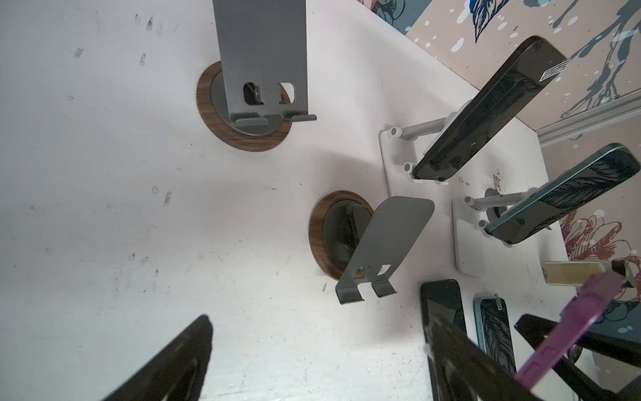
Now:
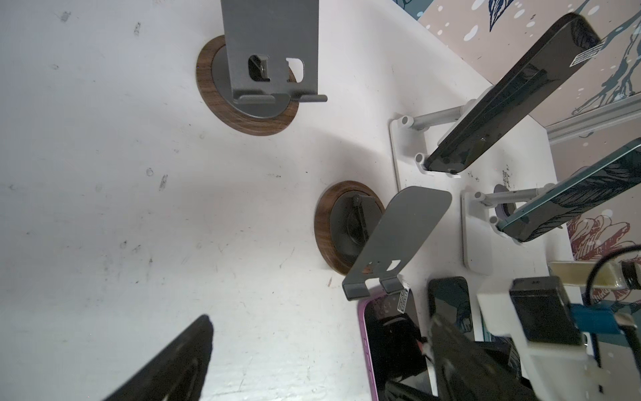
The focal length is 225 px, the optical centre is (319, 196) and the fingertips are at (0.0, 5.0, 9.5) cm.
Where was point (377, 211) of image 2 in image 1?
[367, 219]
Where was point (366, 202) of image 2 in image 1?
[357, 211]
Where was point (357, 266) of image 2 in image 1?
[348, 271]
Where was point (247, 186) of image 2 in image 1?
[245, 199]
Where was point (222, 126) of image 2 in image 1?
[220, 144]
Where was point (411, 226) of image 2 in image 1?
[398, 233]
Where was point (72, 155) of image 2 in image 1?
[85, 177]
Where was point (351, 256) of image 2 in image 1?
[344, 262]
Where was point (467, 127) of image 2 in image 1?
[450, 138]
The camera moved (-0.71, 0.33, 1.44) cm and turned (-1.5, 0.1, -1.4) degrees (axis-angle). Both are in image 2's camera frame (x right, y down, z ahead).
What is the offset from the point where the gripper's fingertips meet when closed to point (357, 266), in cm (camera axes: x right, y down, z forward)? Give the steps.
Same point in image 1: (348, 271)
Lens distortion: small
Without the rotation = (348, 271) rotated by (1.5, -0.1, 1.4) degrees = (346, 265)
Shift in x = 346 − 357 = -11 px
Pixels from centre = 346 − 319 = 27 px
Depth = (focal length × move right − pixels from centre × move ahead) ÷ shift = (225 × (-0.71) − 27 × 1.44) ÷ (-11) = (-159.75 − 38.88) ÷ (-11) = -198.63 ÷ (-11) = 18.1 cm
Right of the camera ≈ 3.1 cm
Down from the camera ≈ 5.3 cm
Offset = (right, down, depth) − fingertips = (3.1, 5.3, 18.1) − (0.0, 5.0, 9.5) = (3.1, 0.3, 8.6) cm
Is that point where the fingertips would close? no
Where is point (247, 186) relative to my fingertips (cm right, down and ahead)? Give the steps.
Same point in image 1: (245, 199)
Lens distortion: small
Without the rotation = (245, 199) rotated by (1.5, -0.1, 1.4) degrees = (245, 191)
Shift in y = 191 − 186 = 5 px, too small to triangulate
Depth by eye ≈ 19.4 cm
Right of the camera = (x − centre x) × depth ÷ focal length = (247 − 319) × 19.4 ÷ 225 = -6.2 cm
Down from the camera = (y − centre y) × depth ÷ focal length = (186 − 196) × 19.4 ÷ 225 = -0.9 cm
Offset = (right, down, depth) − fingertips = (-6.2, -0.9, 19.4) − (0.0, 5.0, 9.5) = (-6.2, -5.9, 9.9) cm
Is that point where the fingertips would close? no
